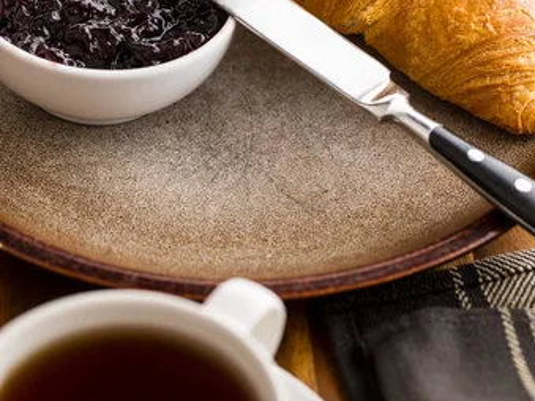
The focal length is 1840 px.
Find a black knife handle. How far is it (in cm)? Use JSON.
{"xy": [523, 198], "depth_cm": 49.6}
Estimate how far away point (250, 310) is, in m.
0.430
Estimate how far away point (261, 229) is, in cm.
51.7
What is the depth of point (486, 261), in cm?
51.5
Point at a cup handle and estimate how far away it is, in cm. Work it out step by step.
Location: (248, 311)
Edges: (213, 291), (283, 332)
Size in pixels = sqrt((283 - 213)**2 + (332 - 291)**2) = 81 px
Actual size ~ 1.9 cm
Distance from the camera = focal length * actual size / size in pixels = 1840 * 1.9 / 81 = 43.2 cm
